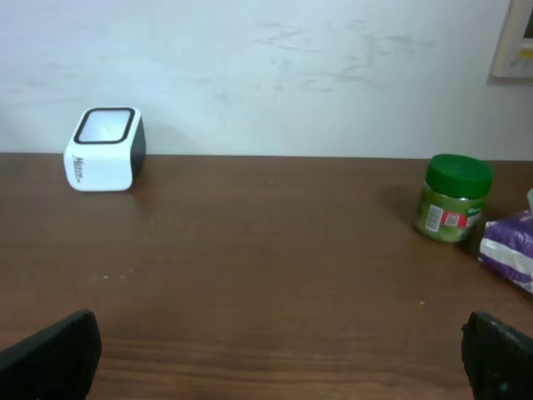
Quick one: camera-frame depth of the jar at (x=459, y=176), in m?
0.374 meters
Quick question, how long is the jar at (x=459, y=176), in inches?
3.9 inches
